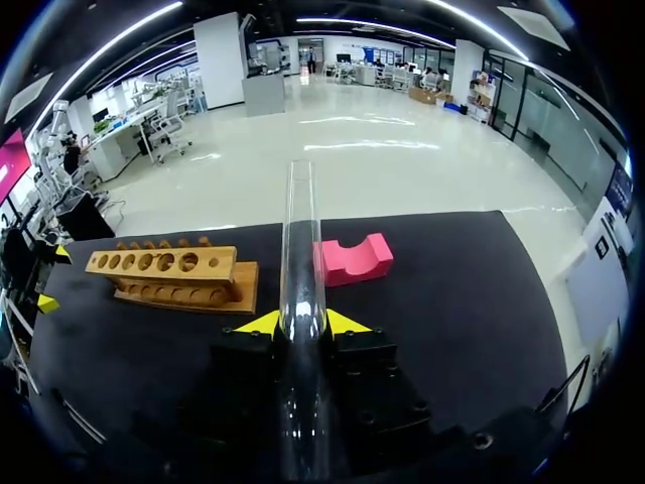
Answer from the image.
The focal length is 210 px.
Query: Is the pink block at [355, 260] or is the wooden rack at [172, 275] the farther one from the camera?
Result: pink block
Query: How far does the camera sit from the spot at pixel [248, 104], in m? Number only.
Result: 3.097
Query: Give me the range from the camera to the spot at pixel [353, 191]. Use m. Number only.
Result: 1.737
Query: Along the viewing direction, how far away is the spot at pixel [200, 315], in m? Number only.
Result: 0.223
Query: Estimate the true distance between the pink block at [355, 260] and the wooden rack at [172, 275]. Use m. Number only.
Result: 0.197
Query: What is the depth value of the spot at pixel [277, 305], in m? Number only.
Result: 0.235
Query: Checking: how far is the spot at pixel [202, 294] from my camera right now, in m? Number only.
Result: 0.229
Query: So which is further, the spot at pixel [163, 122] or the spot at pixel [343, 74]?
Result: spot at pixel [343, 74]
